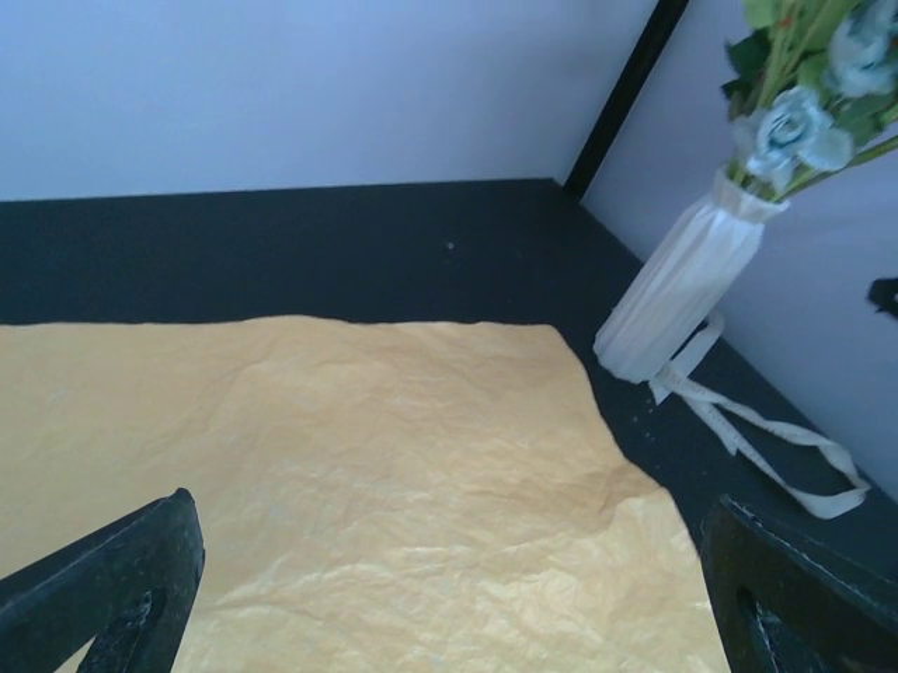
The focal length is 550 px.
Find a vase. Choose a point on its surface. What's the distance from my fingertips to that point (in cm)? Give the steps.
Where the fingertips would meet: pixel (455, 530), depth ≈ 9.6 cm
Vase: pixel (716, 237), depth ≈ 50.2 cm
Forward = object depth − fingertip depth = 50.2 − 9.6 = 40.6 cm
Right of the fingertips ≈ 24.2 cm
Down from the fingertips ≈ -12.7 cm
Total distance = √(forward² + right² + down²) = √(40.6² + 24.2² + (-12.7)²) = 48.9 cm
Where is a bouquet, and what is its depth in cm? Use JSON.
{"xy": [811, 97], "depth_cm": 38.1}
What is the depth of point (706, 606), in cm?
44.1
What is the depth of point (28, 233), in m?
0.507
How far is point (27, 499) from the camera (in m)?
0.353
